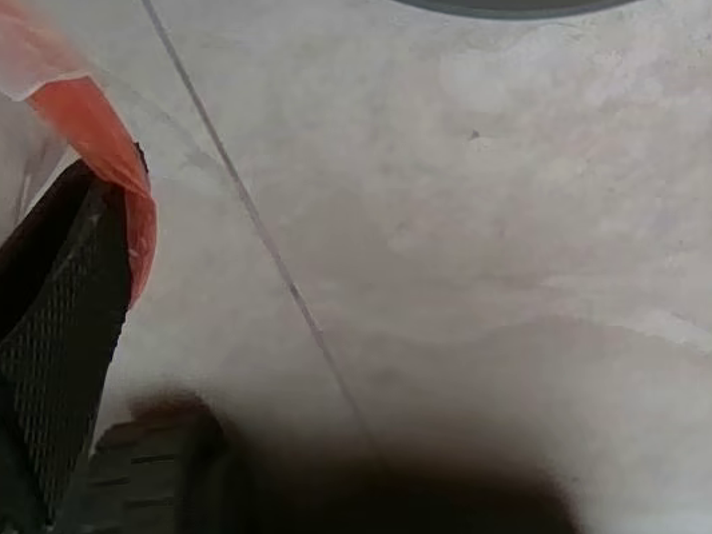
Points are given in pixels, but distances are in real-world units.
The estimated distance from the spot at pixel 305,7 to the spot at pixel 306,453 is 317 mm.
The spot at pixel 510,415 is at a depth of 543 mm.
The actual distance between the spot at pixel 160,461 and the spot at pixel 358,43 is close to 243 mm.
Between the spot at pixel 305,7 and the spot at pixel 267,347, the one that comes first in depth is the spot at pixel 305,7.
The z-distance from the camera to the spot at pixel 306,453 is 561 mm.
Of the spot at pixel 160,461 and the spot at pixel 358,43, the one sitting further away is the spot at pixel 160,461.
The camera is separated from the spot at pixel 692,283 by 459 mm.
